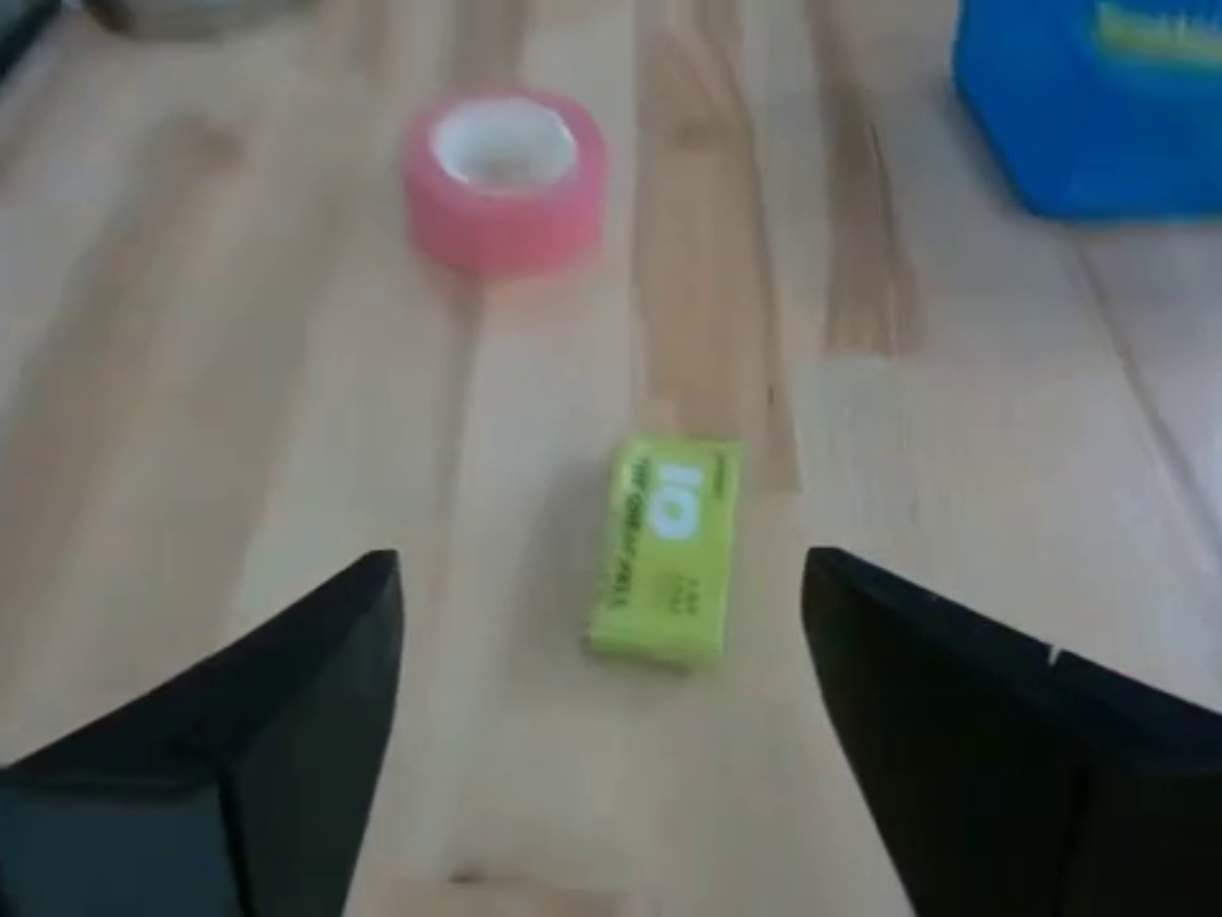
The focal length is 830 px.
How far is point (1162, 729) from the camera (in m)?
0.064
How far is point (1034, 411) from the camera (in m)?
0.224
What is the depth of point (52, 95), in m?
0.300
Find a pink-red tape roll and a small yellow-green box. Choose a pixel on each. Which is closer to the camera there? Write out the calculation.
Pink-red tape roll: pixel (505, 174), depth ≈ 25.5 cm
Small yellow-green box: pixel (665, 548), depth ≈ 18.7 cm
Comparison: 18.7 < 25.5
Closer to the camera: small yellow-green box
